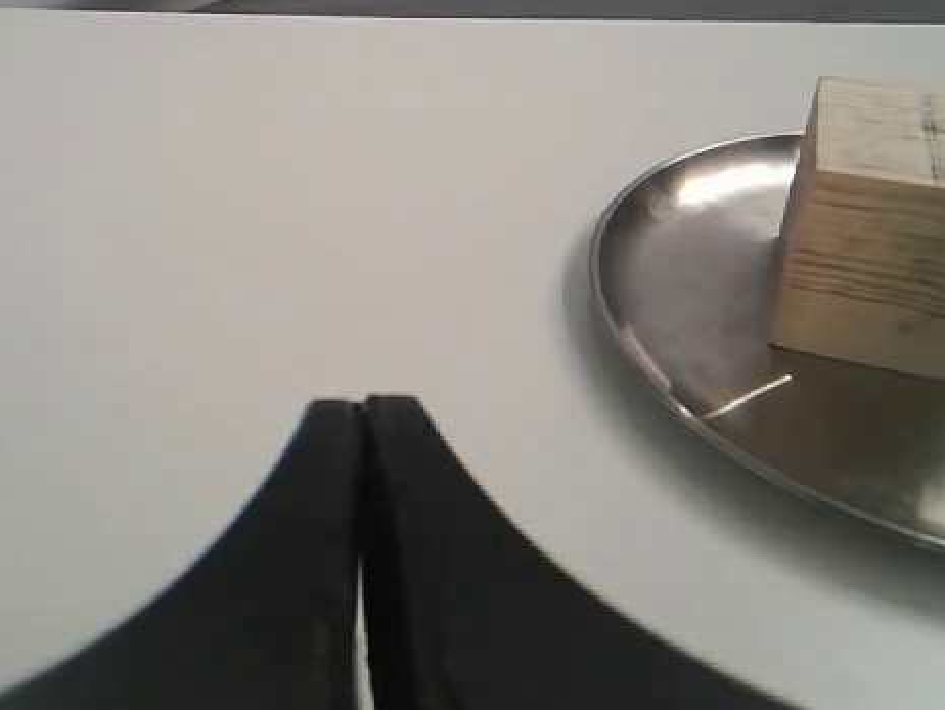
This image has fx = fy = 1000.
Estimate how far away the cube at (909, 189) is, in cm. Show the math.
True size ≈ 10.8 cm
Edges: (889, 369), (921, 90)
Size in pixels = √((921 − 889)² + (369 − 90)²) = 281 px
Distance = focal length × true size / size in pixels = 1000 × 10.8 / 281 = 38.4 cm
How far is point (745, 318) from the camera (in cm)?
40.3
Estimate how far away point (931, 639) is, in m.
0.292
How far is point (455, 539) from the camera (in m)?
0.083
